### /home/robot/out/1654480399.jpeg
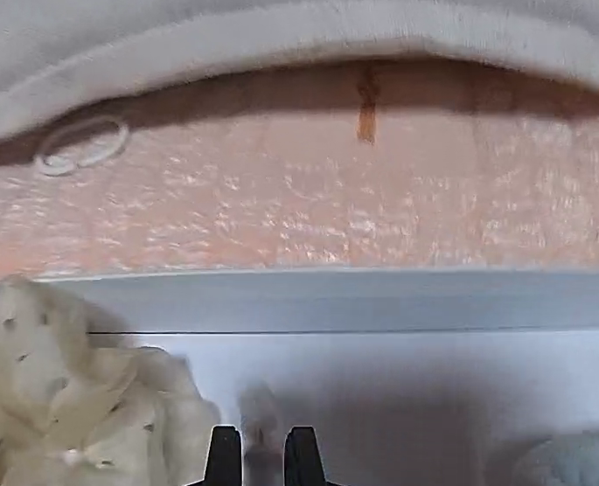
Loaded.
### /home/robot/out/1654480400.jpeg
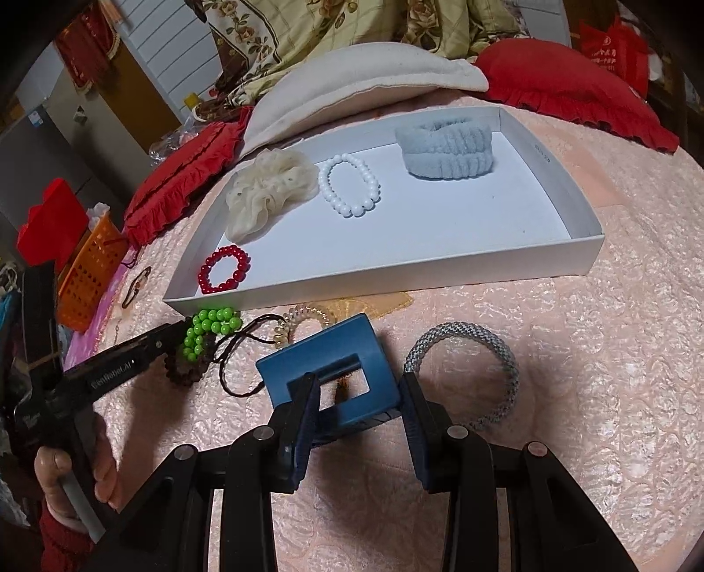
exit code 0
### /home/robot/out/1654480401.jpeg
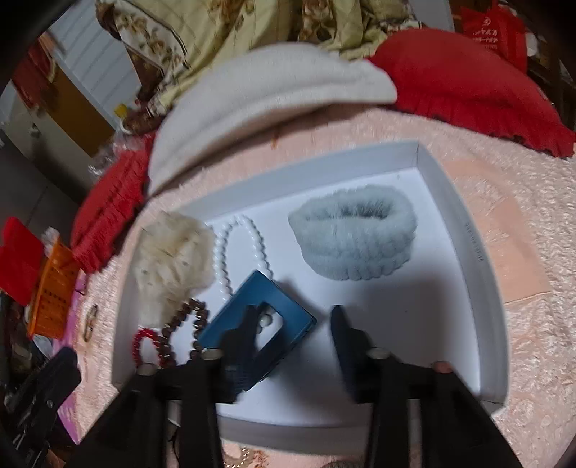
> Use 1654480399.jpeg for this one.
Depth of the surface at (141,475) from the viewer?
approximately 143mm
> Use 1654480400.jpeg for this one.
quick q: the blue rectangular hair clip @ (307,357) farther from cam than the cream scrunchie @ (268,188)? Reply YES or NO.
NO
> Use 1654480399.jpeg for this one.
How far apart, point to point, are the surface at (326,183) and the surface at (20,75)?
approximately 155mm
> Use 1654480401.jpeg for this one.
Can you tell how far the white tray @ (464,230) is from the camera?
approximately 115mm
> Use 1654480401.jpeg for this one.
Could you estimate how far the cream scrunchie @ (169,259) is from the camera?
approximately 189mm
